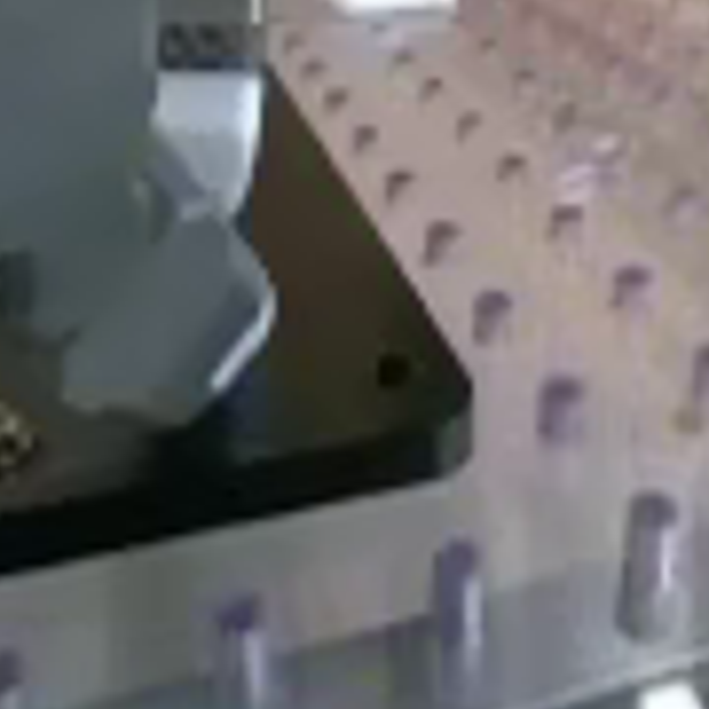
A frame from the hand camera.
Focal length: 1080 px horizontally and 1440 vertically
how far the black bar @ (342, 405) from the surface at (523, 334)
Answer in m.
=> Just about 0.041 metres.
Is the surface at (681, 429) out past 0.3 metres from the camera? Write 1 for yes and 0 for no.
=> 0
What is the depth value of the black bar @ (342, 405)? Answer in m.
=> 0.137 metres from the camera.
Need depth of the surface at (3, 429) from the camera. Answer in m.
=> Looks like 0.133 metres.
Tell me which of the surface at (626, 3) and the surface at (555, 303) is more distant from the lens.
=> My answer is the surface at (626, 3).
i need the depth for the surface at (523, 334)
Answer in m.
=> It's roughly 0.166 metres from the lens.
